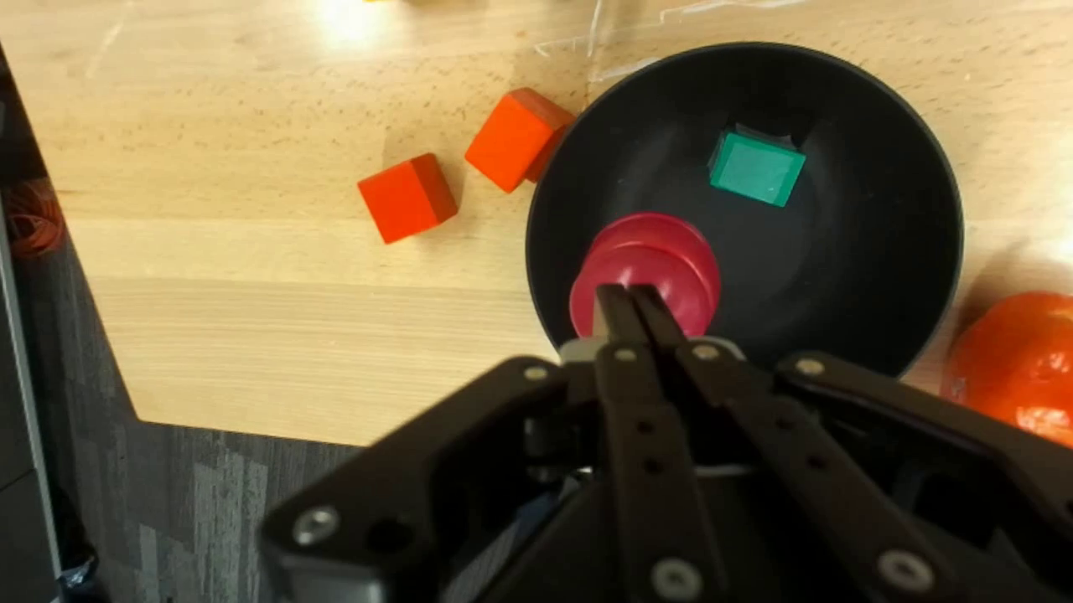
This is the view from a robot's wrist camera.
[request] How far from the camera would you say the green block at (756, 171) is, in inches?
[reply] 10.5 inches
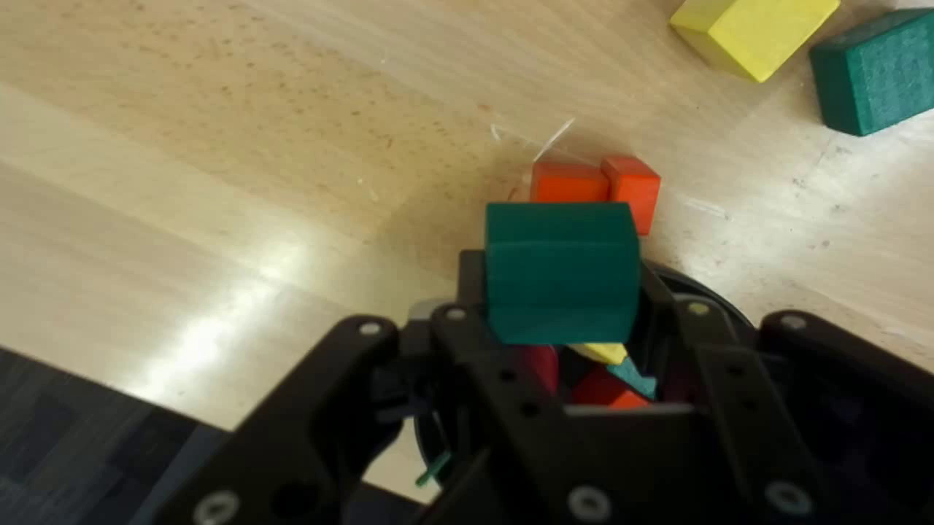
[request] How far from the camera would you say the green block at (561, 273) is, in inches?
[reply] 5.8 inches
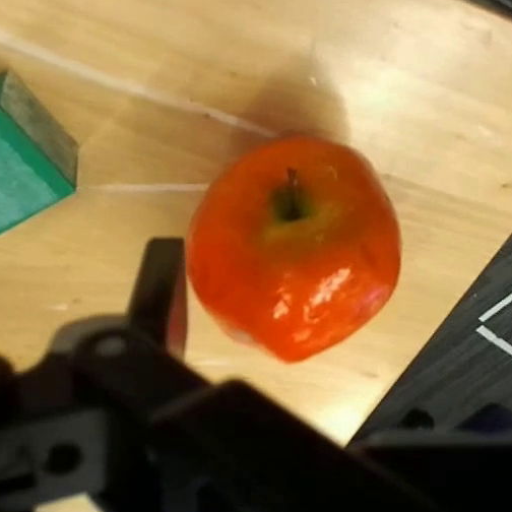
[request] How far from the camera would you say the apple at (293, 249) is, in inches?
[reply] 9.5 inches
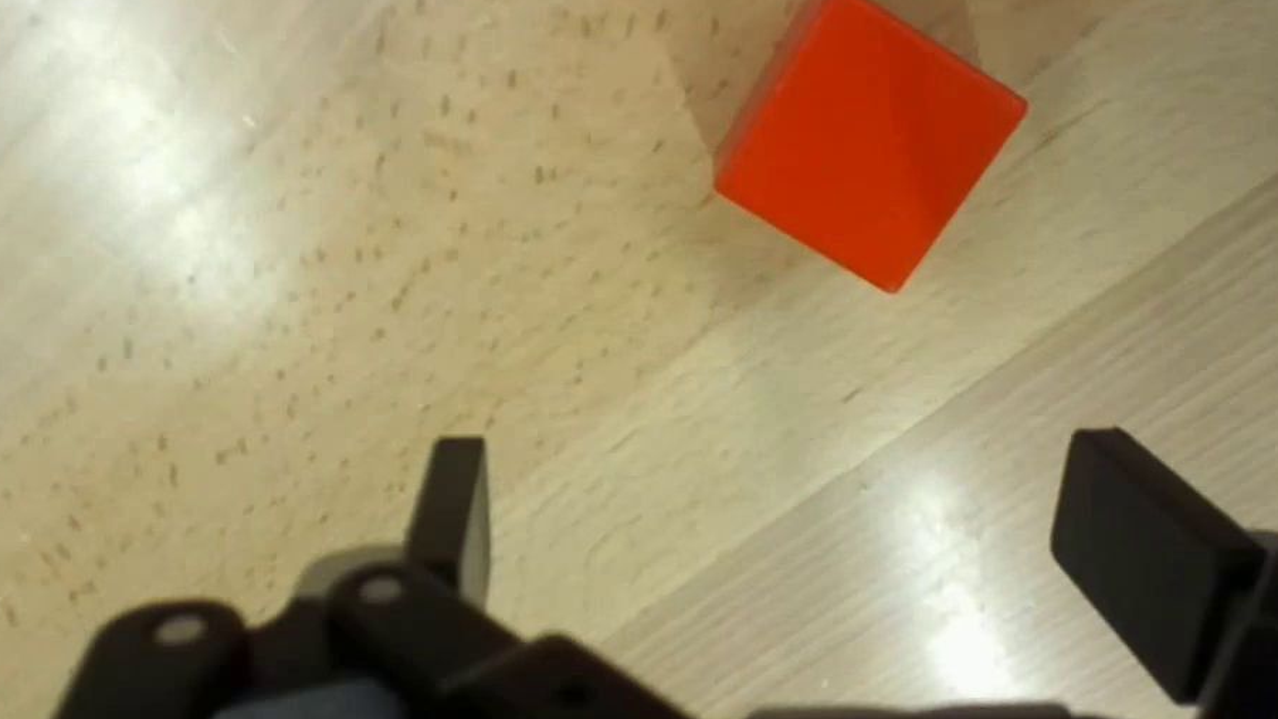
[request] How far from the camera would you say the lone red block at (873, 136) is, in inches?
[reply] 6.6 inches
